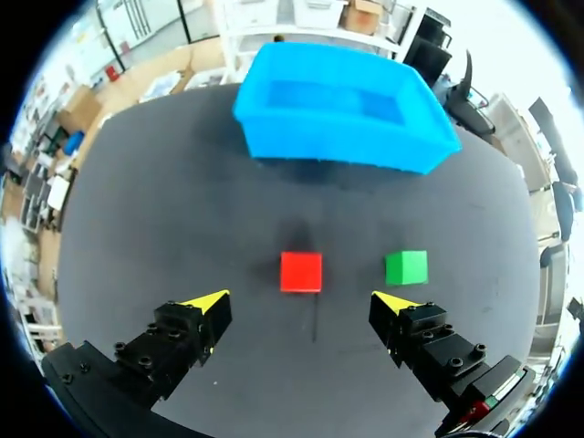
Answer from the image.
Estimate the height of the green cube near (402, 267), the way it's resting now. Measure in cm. 2.9
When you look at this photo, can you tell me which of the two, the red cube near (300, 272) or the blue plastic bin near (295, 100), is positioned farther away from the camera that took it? blue plastic bin
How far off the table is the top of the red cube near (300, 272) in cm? 2.9
